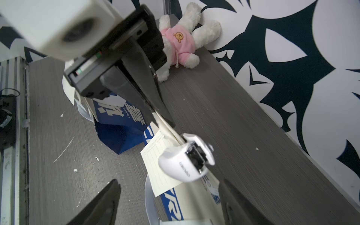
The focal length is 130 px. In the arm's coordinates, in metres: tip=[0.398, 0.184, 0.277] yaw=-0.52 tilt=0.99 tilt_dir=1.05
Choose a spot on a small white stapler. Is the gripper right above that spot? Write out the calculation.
Small white stapler: at (187, 159)
Where the gripper would land: (173, 187)
Gap right in the image ≈ 0.010 m
Gap up in the image ≈ 0.014 m
Image right, in the arm's axes = (cos(yaw), sin(yaw)) = (cos(-0.52), sin(-0.52)) = (0.868, -0.497)
Image up, in the arm's axes = (-sin(yaw), cos(yaw)) = (0.497, 0.868)
Move = gap right · image right + gap up · image up = 0.010 · (0.868, -0.497) + 0.014 · (0.497, 0.868) = (0.016, 0.007) m
Target = tip + move = (0.398, 0.184) + (0.016, 0.007) = (0.414, 0.191) m
Length of the move = √(0.016² + 0.007²) = 0.017 m
Lined up (within 0.02 m)? 0.017 < 0.02, so yes
